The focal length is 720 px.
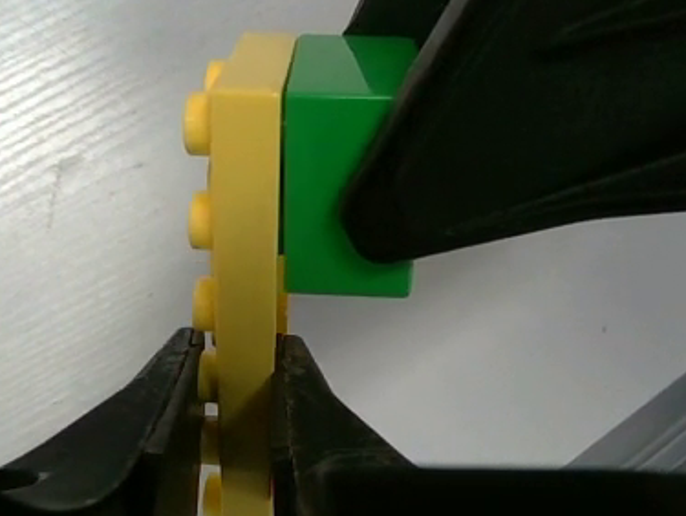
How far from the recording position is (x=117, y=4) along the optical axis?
0.817 ft

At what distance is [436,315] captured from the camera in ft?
0.974

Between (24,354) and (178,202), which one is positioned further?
(178,202)

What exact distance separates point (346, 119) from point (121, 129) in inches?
6.81

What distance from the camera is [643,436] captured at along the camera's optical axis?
1.107 ft

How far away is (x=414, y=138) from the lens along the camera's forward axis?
91mm

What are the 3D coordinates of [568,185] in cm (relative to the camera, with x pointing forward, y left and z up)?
(9.5, -2.8, 0.9)

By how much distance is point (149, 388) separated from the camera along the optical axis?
105 millimetres

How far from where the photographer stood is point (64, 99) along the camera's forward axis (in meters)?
0.242

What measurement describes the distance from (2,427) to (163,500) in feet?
0.596

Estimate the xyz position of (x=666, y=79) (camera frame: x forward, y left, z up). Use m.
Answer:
(0.085, -0.036, 0.020)

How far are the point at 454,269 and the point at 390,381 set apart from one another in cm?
5.3

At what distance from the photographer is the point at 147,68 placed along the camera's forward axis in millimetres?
253

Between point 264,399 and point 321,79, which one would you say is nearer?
point 321,79

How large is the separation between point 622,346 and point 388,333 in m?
0.115

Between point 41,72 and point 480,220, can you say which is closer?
point 480,220

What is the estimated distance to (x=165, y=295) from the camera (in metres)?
0.255

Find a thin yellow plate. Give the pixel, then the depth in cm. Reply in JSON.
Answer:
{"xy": [244, 279], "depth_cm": 11.1}
